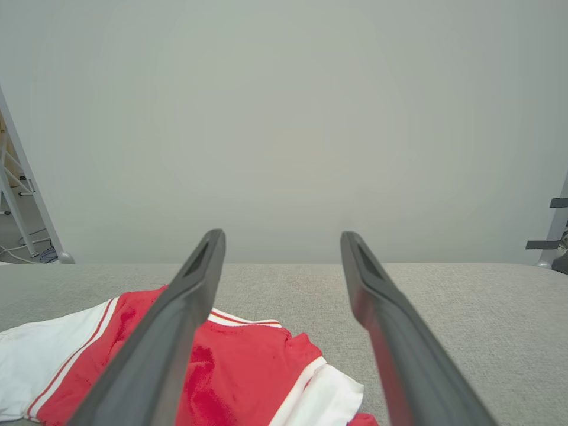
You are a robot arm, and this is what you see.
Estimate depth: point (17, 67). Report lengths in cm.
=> 58.2 centimetres
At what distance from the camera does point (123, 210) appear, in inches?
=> 27.3 inches
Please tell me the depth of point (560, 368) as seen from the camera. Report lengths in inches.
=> 10.0 inches
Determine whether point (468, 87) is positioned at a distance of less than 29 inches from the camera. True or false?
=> true
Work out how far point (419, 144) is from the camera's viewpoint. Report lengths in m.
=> 0.545 metres
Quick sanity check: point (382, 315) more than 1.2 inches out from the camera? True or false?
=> true
